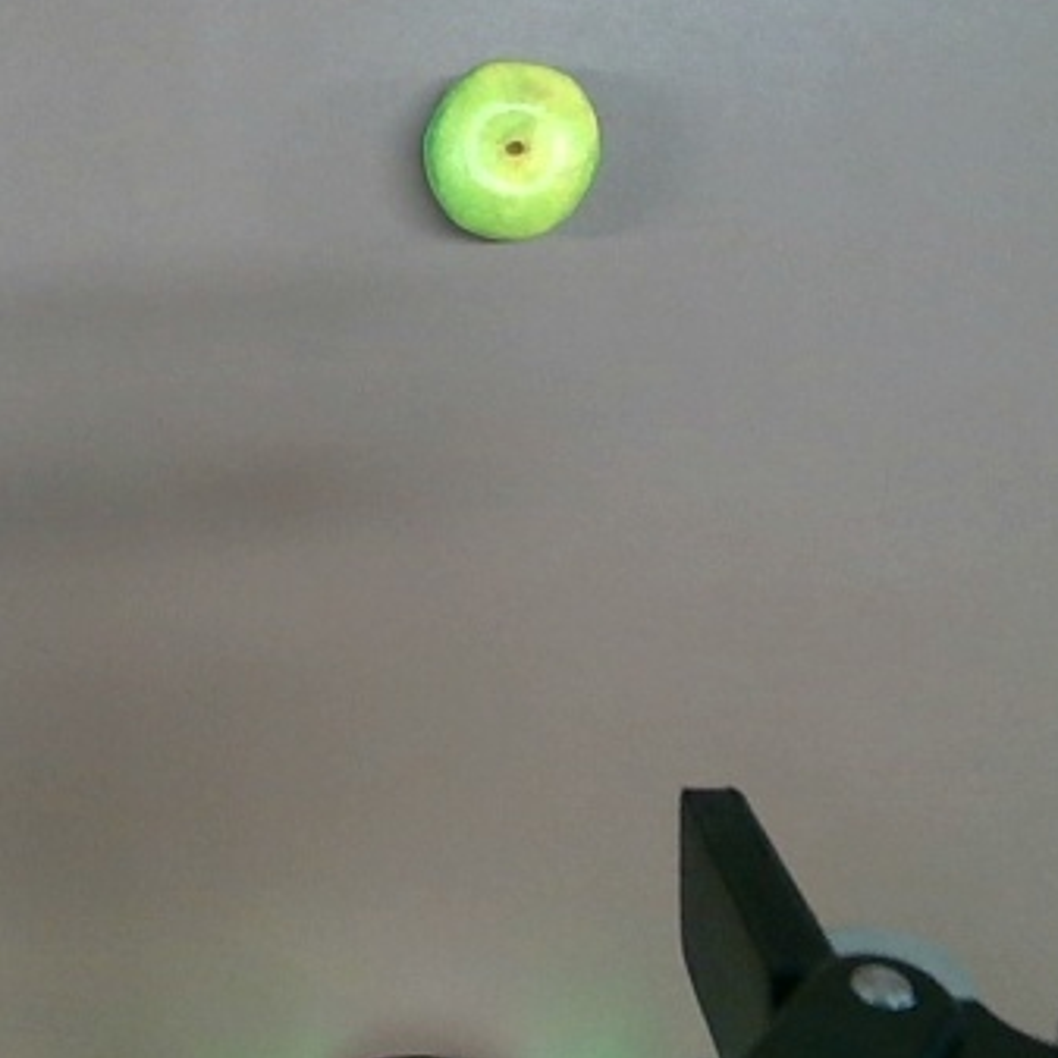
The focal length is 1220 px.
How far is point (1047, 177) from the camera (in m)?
0.588
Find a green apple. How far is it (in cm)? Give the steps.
Pixel: (510, 139)
Endpoints: (511, 64), (511, 240)
Apparent span = 240 - 64 = 176 px
True span ~ 7.7 cm
Depth = focal length * true span / apparent span = 1220 * 7.7 / 176 = 53.4 cm
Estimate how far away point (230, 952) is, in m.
0.705
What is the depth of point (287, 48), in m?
0.592
